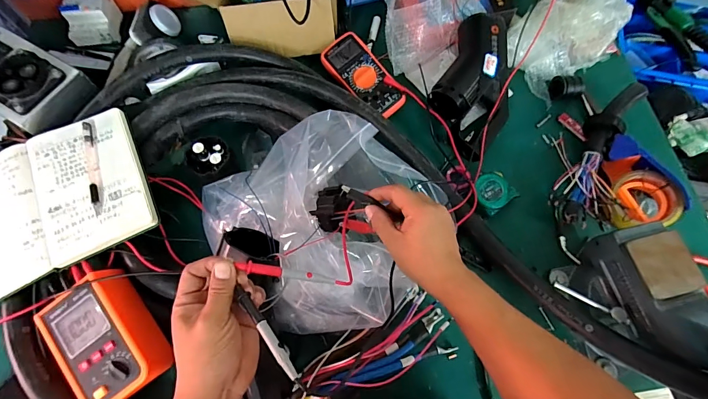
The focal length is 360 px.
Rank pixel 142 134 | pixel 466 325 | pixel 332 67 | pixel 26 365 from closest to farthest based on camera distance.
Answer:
pixel 466 325 < pixel 26 365 < pixel 142 134 < pixel 332 67

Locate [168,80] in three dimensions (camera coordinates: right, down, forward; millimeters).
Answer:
(-330, -211, 640)

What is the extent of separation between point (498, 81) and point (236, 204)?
49.9cm

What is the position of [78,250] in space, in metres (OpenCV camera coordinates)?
(-0.376, 0.070, 0.492)

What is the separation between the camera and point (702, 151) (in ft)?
2.531

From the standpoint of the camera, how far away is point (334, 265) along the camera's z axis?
43.0 centimetres

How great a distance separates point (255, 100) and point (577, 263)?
58.1cm

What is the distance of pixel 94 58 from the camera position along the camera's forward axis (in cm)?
71.3

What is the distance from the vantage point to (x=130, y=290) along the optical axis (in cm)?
50.3

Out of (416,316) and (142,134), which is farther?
(142,134)

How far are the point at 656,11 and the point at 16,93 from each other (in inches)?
50.74

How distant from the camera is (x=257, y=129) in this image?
2.133 feet

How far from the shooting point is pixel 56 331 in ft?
1.531

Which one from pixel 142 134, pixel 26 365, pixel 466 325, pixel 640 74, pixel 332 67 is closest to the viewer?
pixel 466 325

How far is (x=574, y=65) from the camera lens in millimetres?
685

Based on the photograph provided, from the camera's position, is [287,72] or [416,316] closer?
[416,316]

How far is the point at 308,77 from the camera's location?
2.024 ft

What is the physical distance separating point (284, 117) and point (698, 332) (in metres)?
0.609

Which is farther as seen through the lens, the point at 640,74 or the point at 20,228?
the point at 640,74

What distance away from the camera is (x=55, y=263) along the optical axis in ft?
1.595

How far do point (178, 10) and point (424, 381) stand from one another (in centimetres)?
84.6

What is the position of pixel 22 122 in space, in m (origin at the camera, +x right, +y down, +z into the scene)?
(-0.493, -0.114, 0.536)

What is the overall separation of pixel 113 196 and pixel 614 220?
76.6cm
